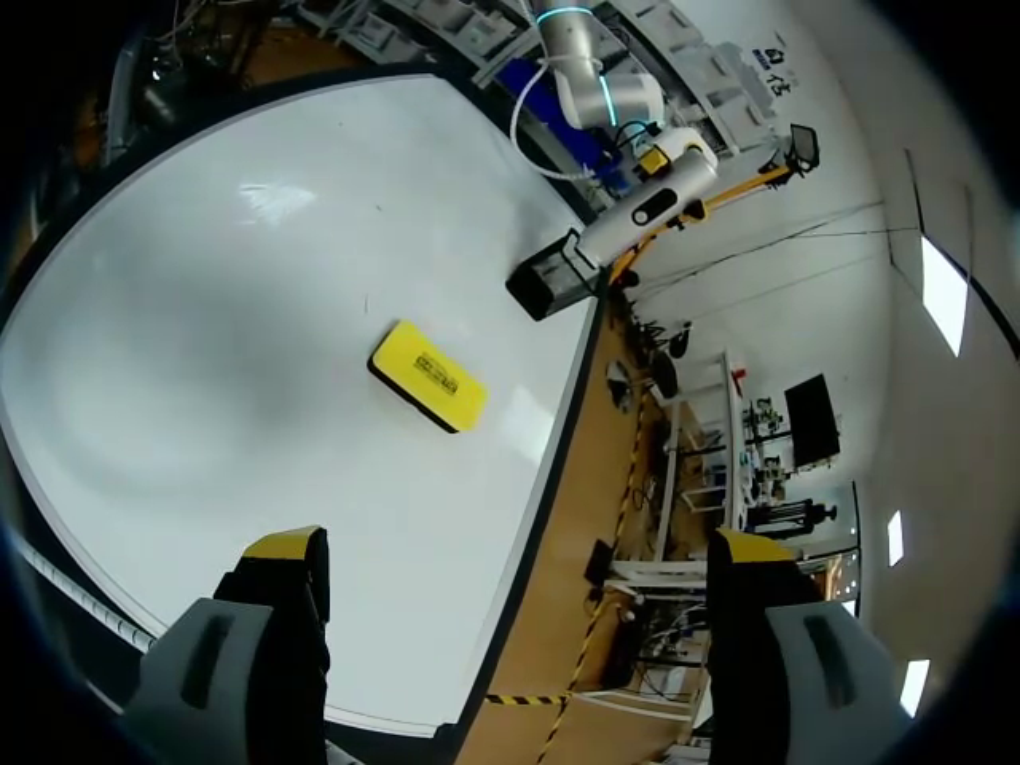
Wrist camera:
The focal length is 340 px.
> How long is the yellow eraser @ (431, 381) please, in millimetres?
around 111 millimeters
